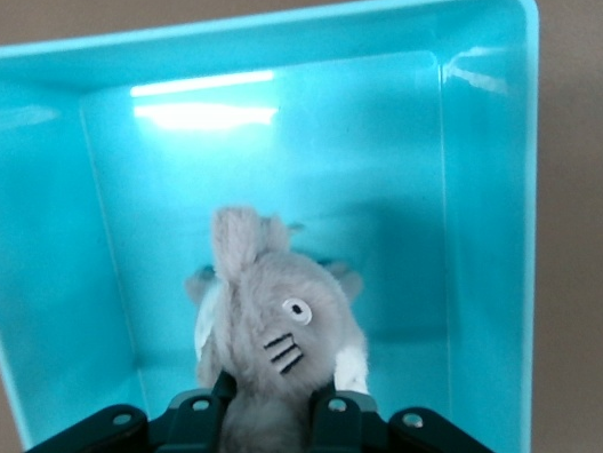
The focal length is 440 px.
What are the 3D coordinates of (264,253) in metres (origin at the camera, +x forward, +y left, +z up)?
(0.148, 0.012, -0.009)

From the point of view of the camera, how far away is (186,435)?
0.11m

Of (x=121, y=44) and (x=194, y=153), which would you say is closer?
(x=121, y=44)

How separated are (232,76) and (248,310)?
178mm

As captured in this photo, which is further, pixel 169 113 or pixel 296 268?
pixel 169 113

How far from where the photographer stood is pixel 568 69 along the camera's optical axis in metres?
0.26

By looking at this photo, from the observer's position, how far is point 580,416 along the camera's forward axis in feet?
1.02

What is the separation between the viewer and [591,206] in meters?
0.28

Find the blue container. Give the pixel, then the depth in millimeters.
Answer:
[487, 228], 222 millimeters

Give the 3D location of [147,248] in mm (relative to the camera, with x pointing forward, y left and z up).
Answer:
(296, 102, -15)

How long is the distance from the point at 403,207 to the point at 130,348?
0.689 feet

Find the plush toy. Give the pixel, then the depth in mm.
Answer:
(275, 331), 131 mm

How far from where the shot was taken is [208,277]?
0.915ft

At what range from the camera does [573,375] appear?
0.30 metres

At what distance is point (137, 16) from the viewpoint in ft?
0.85

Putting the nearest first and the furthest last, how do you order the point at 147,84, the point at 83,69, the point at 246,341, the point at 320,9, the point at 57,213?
the point at 246,341, the point at 320,9, the point at 83,69, the point at 57,213, the point at 147,84

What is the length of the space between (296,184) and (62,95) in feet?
0.48

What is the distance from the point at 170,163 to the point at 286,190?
0.07 meters

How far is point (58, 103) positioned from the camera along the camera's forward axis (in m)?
0.25
